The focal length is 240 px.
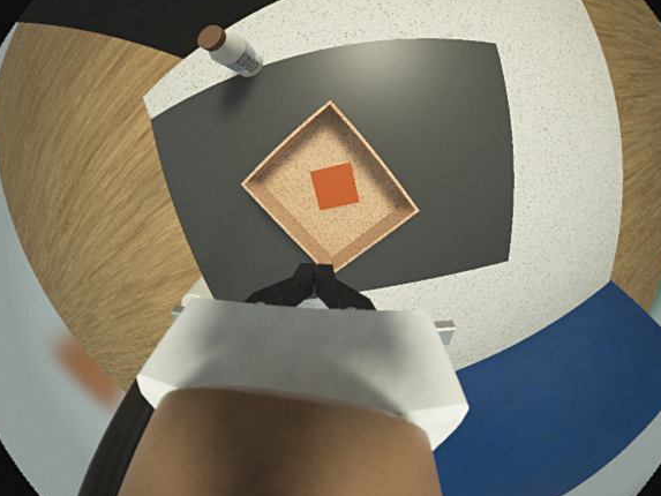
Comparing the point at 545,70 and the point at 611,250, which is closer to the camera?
the point at 545,70

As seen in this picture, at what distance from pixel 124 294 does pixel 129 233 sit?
2.112 feet

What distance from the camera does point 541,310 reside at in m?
0.46

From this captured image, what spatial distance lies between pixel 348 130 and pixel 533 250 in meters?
0.44

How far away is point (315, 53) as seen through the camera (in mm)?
273

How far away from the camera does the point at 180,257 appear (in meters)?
1.24

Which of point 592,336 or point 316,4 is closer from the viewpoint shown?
point 316,4

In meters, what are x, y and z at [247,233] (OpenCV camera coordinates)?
(-0.143, -0.024, 0.403)

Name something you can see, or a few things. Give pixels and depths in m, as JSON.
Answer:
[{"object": "tile", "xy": [335, 186], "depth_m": 0.353}, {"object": "bottle", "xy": [231, 51], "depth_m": 0.198}, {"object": "bin", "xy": [299, 196], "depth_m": 0.368}]

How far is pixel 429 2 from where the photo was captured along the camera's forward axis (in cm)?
21.7

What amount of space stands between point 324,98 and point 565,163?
1.582 ft

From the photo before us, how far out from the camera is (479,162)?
32.6cm

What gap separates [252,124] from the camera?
0.32 m

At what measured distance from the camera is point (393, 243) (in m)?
0.40

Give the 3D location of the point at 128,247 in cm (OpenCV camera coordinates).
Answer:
(-135.5, 0.4, 123.9)

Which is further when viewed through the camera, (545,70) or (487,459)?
(487,459)

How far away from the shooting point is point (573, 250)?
0.38 metres

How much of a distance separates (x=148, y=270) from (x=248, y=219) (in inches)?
56.15
